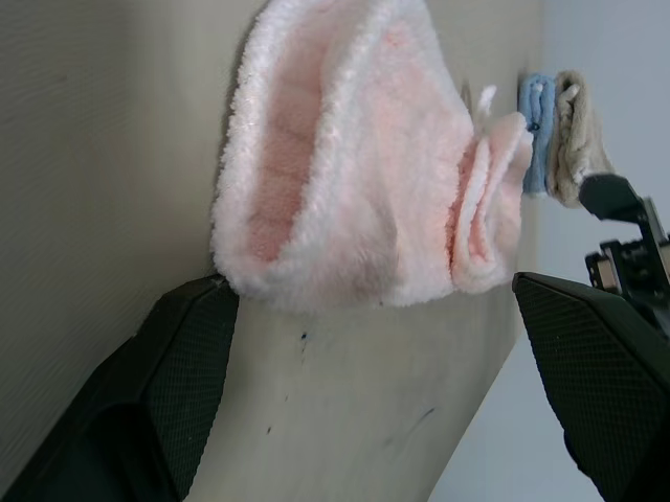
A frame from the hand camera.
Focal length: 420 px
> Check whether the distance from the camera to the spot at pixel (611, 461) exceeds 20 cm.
No.
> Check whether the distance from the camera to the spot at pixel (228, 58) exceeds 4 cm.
Yes.
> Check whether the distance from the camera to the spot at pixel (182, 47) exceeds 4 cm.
Yes.
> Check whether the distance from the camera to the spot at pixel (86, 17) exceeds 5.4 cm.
Yes.
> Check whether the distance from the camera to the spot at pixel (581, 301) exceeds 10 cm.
No.
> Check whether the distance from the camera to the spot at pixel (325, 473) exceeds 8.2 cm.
Yes.
